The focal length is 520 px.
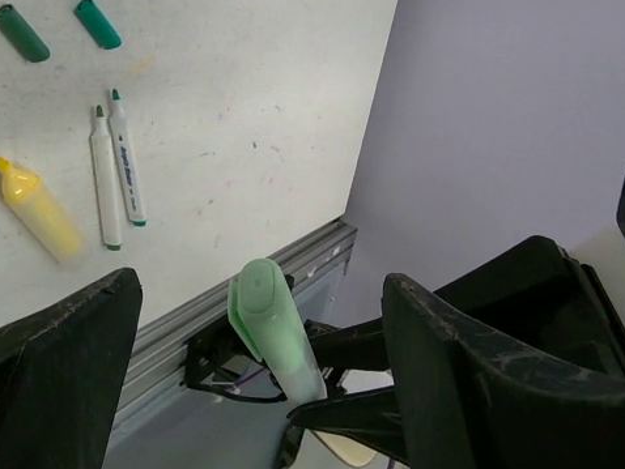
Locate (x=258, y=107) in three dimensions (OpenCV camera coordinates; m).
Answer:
(-0.052, -0.120, 0.483)

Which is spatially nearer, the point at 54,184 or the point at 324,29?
the point at 54,184

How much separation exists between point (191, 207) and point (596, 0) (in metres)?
0.51

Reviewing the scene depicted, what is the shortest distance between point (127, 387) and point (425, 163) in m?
0.50

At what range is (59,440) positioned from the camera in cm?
9.6

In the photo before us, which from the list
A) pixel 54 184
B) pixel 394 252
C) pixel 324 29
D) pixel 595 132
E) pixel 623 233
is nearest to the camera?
pixel 623 233

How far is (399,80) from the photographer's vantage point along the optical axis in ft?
2.40

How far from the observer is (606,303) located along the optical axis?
0.690 feet

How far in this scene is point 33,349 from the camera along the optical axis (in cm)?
8.5

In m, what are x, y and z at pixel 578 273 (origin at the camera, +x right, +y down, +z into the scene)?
(0.106, 0.016, 0.213)

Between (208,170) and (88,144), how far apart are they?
13.9 cm

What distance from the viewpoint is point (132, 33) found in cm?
32.4

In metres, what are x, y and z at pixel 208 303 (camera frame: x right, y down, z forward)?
(-0.113, 0.075, 0.550)

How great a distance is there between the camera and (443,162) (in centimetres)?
74.3

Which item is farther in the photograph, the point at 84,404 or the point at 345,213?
the point at 345,213

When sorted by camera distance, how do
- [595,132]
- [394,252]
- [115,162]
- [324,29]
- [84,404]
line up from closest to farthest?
[84,404] → [115,162] → [324,29] → [595,132] → [394,252]

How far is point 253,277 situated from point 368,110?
0.60 m

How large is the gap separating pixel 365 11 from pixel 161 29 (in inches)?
12.68

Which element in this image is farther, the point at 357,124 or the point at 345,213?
the point at 345,213

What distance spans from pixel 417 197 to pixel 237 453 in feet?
1.61

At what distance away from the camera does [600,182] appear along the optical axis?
0.66m

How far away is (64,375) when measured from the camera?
0.10 m

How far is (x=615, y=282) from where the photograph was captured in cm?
20.9
